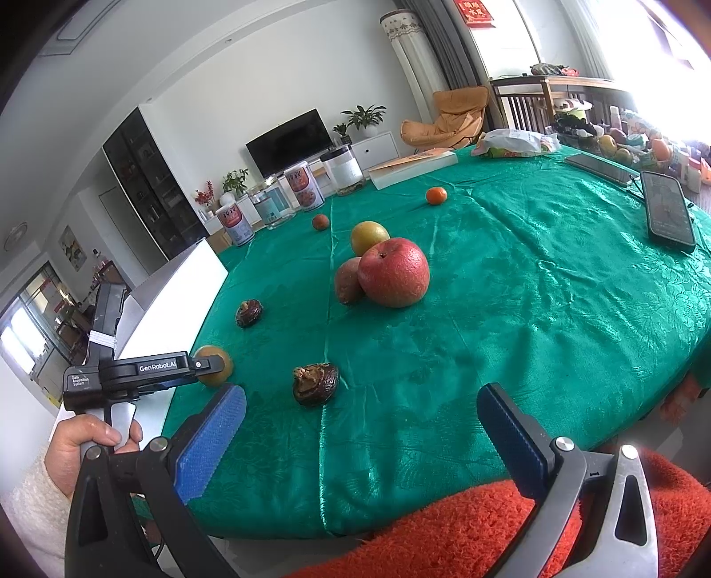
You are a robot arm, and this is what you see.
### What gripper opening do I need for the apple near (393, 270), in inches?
Approx. 2.5 inches

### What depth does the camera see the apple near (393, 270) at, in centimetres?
Approx. 23.6 centimetres

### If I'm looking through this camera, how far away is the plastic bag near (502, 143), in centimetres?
Approx. 45.8 centimetres

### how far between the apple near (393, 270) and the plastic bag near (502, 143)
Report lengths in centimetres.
Approx. 48.0 centimetres

